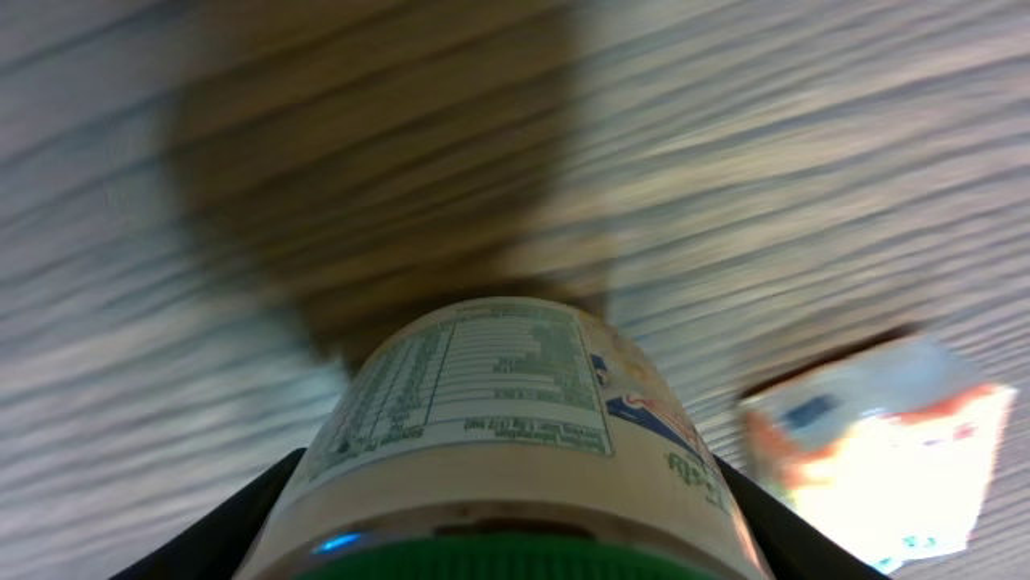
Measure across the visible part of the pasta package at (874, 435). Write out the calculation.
Real size ≈ 6.3 cm
Opposite edges: (786, 380), (981, 501)
Apparent size = √((981 - 786)² + (501 - 380)²) = 229 px
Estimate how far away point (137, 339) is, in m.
0.10
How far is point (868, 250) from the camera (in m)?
0.12
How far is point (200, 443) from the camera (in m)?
0.11
